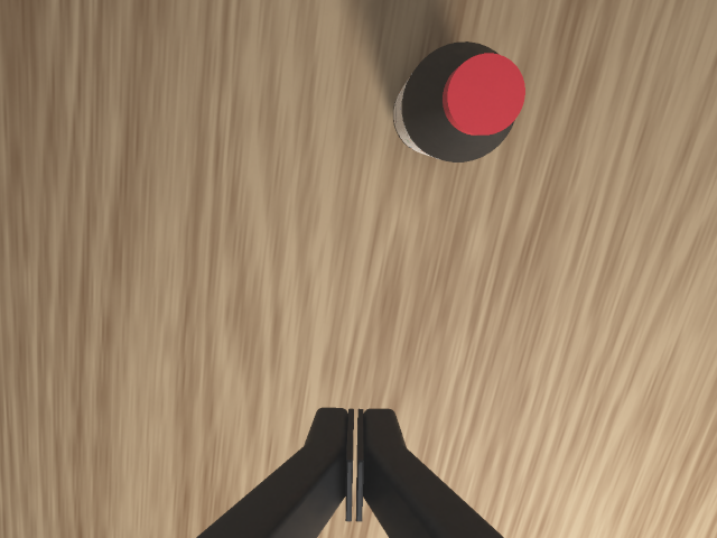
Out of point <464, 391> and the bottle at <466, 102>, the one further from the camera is point <464, 391>.
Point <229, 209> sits 0.375m from the camera.
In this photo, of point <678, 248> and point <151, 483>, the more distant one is point <151, 483>.
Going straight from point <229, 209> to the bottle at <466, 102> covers 0.240m.
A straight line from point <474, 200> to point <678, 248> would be 0.167m long.
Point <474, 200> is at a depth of 0.368m.
